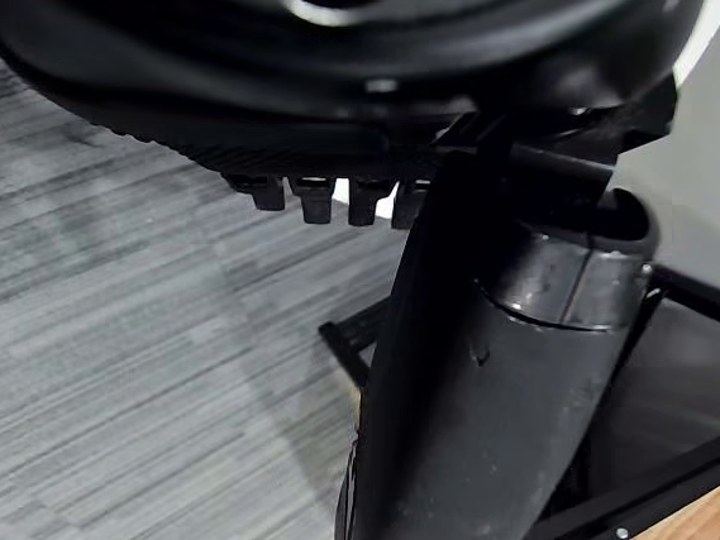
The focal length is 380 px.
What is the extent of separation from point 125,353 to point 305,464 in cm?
59.5

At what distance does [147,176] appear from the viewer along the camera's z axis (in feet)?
1.878

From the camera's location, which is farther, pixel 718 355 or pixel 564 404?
pixel 718 355

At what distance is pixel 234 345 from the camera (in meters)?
0.770

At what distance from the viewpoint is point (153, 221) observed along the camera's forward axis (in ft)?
1.976

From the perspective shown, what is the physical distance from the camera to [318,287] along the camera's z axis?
2.610 ft

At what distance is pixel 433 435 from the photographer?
0.043m

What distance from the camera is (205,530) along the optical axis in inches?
38.23

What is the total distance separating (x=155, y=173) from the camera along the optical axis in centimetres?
57.5

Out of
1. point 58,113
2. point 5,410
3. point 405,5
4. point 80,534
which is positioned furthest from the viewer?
point 80,534

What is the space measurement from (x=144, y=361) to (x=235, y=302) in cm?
19.2

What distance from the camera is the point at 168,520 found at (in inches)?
35.23

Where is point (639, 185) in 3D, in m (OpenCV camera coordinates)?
(0.552, -0.167, 0.752)

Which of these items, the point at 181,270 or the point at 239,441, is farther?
the point at 239,441

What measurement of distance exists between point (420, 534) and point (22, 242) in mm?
689

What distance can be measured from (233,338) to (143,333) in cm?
15.8

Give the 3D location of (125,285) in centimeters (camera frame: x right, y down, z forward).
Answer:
(-38.5, 2.6, 62.4)

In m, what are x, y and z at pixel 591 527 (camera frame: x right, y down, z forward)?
(0.290, 0.324, 0.458)

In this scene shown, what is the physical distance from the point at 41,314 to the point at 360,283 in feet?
1.820

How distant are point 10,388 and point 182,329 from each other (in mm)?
270

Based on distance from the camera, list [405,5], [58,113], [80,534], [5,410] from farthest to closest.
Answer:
[80,534], [5,410], [58,113], [405,5]

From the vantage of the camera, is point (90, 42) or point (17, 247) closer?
point (90, 42)

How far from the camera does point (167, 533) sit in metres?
0.910
